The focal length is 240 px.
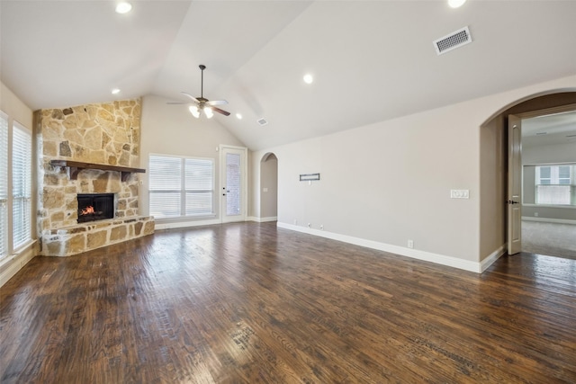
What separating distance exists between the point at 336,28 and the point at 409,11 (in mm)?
938

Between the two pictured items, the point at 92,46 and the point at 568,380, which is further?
the point at 92,46

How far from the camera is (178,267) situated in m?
3.72

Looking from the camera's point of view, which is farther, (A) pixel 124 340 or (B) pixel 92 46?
(B) pixel 92 46

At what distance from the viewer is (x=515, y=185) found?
450 centimetres

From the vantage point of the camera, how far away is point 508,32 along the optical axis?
2.62 meters

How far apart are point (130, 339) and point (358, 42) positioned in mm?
4298

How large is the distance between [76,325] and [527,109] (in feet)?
23.7

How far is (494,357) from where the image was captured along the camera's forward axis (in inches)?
69.9

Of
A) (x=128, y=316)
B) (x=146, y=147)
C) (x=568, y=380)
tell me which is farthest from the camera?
(x=146, y=147)

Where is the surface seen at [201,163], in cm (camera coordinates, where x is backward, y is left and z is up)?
(-756, 276, 92)

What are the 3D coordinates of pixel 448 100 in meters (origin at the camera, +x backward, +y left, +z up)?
(-3.71, -2.51, 1.43)

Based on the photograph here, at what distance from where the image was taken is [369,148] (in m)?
4.92

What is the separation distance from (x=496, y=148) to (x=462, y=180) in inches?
46.4

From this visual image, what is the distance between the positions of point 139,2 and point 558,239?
9.24 metres

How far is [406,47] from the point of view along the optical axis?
10.5ft

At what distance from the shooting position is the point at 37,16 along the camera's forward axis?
228cm

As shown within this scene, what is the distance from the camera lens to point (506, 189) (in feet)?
14.8

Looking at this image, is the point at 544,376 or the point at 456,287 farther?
the point at 456,287

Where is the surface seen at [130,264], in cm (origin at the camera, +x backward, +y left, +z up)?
(-384, 255, -118)

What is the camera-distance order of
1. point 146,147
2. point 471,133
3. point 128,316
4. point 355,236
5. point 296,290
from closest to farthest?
point 128,316
point 296,290
point 471,133
point 355,236
point 146,147

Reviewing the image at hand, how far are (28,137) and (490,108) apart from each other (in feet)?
24.2

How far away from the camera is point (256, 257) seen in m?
4.23
